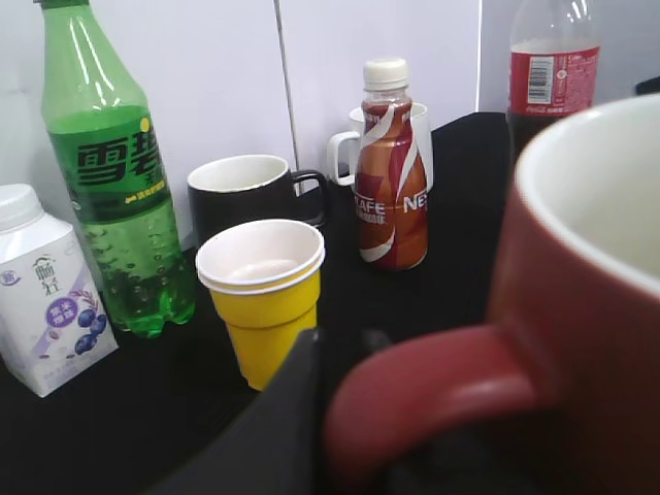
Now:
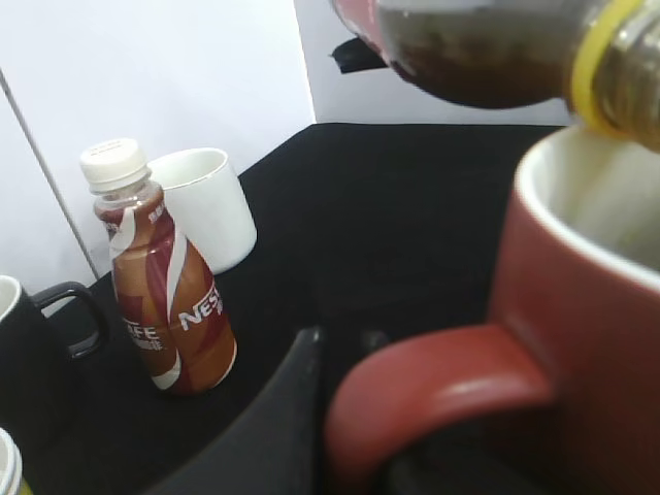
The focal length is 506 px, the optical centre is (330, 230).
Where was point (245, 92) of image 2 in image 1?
[430, 71]
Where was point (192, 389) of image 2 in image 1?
[395, 263]
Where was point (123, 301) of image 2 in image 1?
[363, 180]
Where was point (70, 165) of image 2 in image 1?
[304, 97]
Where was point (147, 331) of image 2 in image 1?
[378, 206]
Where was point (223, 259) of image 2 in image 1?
hidden
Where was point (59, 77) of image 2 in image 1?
[312, 27]
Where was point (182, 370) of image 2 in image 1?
[392, 245]
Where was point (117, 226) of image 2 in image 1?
[379, 118]
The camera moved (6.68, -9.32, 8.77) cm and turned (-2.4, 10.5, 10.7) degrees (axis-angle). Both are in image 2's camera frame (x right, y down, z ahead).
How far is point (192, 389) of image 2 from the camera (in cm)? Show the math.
Match in image 1: (395, 263)
Lens distortion: small
Corrected for the turn = (395, 263) rotated by (2.4, -10.5, -10.7) degrees = (305, 238)
Disparity in y = 238 - 389 = -151 px
Pixels from centre = 238 - 230 = 8 px
Depth = (focal length · move down - pixels from centre · move ahead) / disparity = (506 · (-9.32) - 8 · 8.77) / (-151) = (-4715.92 - 70.16) / (-151) = -4786.08 / (-151) = 31.7 cm
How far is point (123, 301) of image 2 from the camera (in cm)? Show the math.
Match in image 1: (363, 180)
Lens distortion: small
Corrected for the turn = (363, 180) rotated by (2.4, -10.5, -10.7) degrees = (258, 162)
Disparity in y = 162 - 301 = -139 px
Pixels from centre = 162 - 230 = -68 px
Depth = (focal length · move down - pixels from centre · move ahead) / disparity = (506 · (-9.32) - (-68) · 8.77) / (-139) = (-4715.92 - (-596.36)) / (-139) = -4119.56 / (-139) = 29.6 cm
